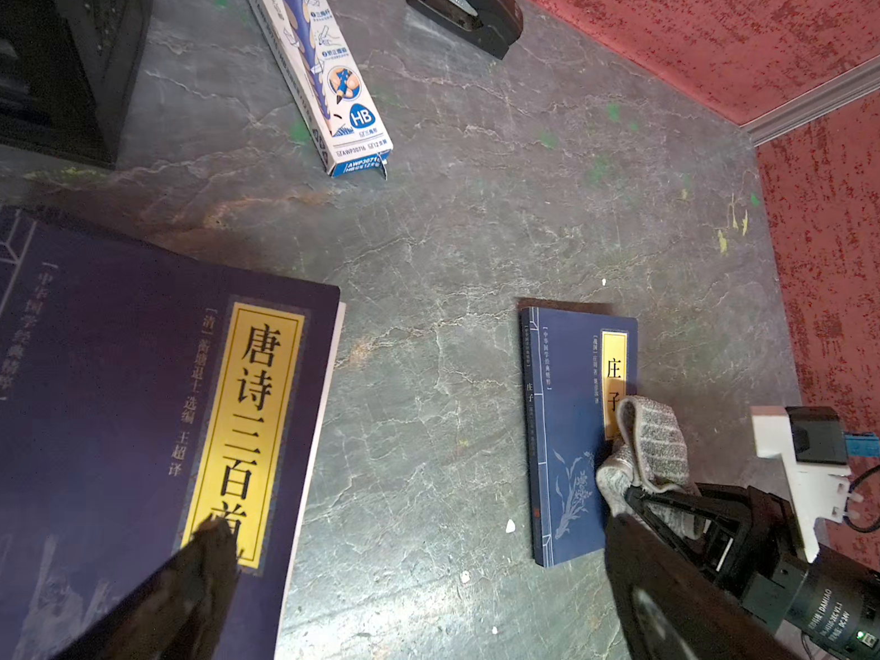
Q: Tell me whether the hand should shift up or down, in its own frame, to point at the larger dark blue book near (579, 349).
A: down
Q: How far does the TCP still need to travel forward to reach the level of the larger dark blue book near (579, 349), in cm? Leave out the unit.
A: 22.7
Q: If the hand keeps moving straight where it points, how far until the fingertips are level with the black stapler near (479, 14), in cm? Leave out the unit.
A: 33.7
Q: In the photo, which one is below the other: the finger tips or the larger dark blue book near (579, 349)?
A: The finger tips.
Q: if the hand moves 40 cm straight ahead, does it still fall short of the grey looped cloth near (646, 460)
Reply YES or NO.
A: NO.
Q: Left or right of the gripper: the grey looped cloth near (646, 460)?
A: right
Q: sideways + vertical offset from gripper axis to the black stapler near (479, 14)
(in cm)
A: right 5.0; up 16.3
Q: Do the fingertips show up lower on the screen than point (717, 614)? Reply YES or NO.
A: NO.
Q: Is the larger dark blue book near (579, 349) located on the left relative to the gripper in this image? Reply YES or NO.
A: NO.
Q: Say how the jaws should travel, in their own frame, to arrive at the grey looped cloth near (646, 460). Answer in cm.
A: right 19.1; down 15.3; forward 17.2
